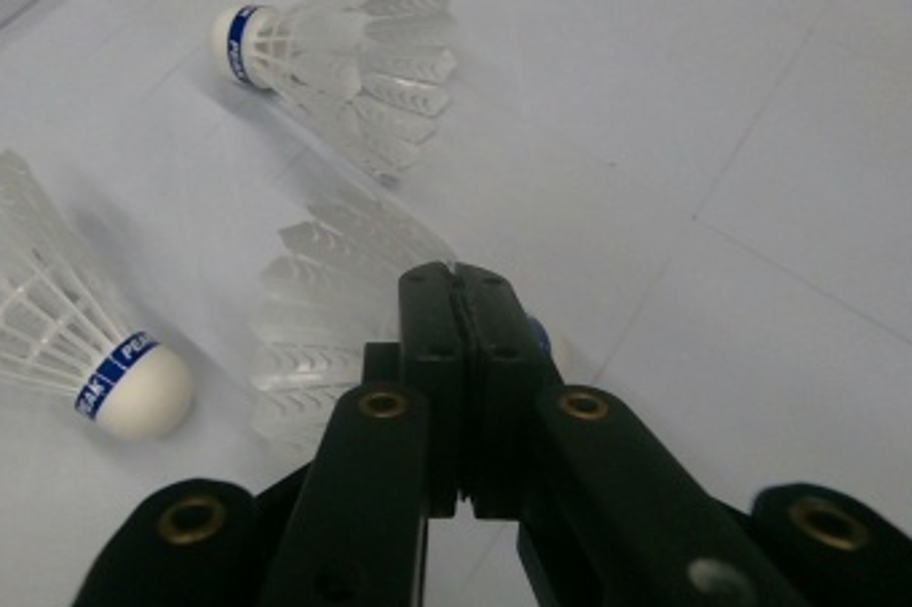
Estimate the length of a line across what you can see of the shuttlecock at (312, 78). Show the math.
Physical size ≈ 7.2 cm
Edges: (234, 78), (445, 78)
Size in pixels = 445 − 234 = 211 px
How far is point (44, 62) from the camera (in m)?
0.212
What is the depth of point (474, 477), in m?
0.083
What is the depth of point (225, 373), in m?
0.170
